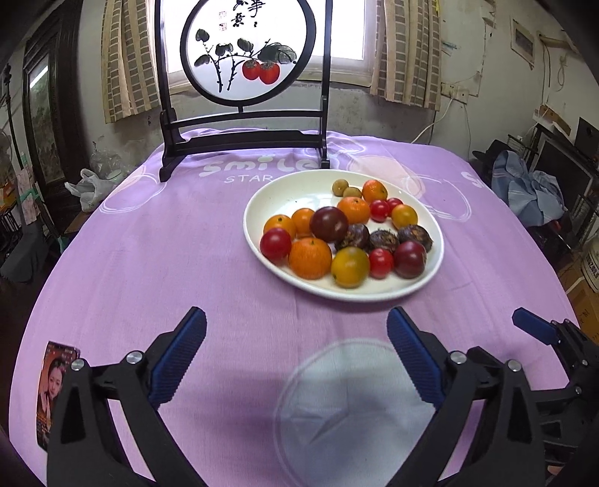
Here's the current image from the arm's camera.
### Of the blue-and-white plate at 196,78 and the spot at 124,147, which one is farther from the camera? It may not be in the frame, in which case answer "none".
none

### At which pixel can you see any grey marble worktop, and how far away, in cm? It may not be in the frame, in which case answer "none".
none

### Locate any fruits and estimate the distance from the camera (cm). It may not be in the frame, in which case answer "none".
330,224, 23 centimetres

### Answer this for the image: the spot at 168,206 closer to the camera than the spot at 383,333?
Nope.

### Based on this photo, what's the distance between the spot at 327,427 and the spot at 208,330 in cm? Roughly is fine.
About 14 centimetres.

